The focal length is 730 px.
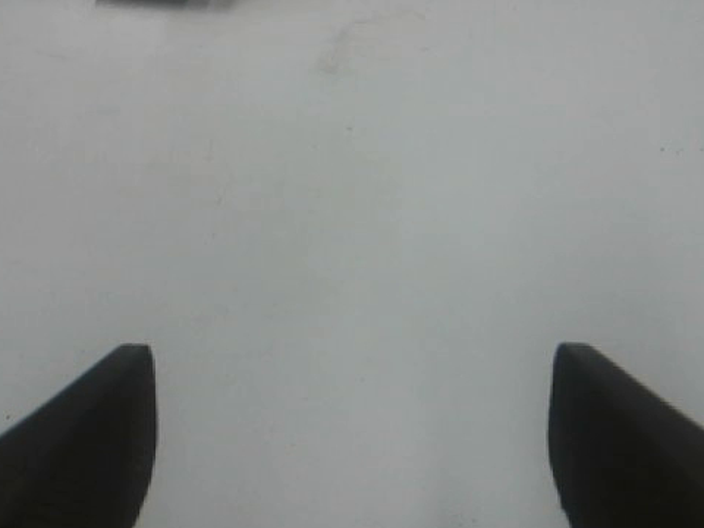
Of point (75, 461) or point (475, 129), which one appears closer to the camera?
point (75, 461)

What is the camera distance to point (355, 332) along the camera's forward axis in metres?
0.380

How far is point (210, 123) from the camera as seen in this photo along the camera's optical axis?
450 mm

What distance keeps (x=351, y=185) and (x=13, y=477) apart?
1.165 ft

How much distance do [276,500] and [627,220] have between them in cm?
24.3

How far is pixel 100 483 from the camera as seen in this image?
0.318 feet

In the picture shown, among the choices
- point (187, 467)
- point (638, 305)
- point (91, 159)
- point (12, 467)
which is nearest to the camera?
point (12, 467)

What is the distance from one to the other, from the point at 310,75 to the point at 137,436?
390 millimetres

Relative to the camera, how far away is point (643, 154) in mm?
442

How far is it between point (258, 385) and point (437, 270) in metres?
0.113

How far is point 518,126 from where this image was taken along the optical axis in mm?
451

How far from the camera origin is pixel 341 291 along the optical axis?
0.392 metres

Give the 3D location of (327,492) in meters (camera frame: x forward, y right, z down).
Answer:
(0.342, -0.011, 0.102)

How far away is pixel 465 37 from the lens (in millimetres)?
491

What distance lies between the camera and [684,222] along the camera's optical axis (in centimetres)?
41.8

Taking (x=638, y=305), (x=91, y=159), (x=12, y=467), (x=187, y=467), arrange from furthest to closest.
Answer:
(x=91, y=159)
(x=638, y=305)
(x=187, y=467)
(x=12, y=467)

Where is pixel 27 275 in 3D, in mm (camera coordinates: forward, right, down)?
(396, -173, 5)

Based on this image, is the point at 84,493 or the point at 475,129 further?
the point at 475,129

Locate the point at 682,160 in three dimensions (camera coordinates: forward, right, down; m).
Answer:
(0.440, 0.199, -0.063)

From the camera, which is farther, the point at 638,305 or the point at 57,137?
the point at 57,137

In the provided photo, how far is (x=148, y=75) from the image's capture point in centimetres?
47.0

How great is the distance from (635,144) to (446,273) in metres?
0.153

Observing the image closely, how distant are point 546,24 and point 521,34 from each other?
0.022 m
